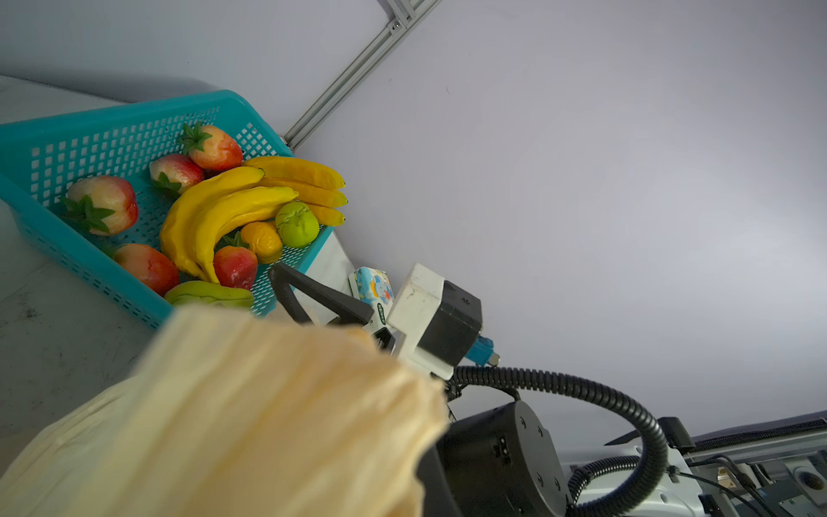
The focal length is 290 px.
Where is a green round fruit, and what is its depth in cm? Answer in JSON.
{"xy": [297, 223], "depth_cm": 45.9}
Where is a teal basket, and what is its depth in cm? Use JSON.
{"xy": [67, 147], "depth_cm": 27.7}
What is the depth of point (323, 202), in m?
0.499
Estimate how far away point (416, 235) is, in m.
0.717
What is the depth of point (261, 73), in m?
0.554
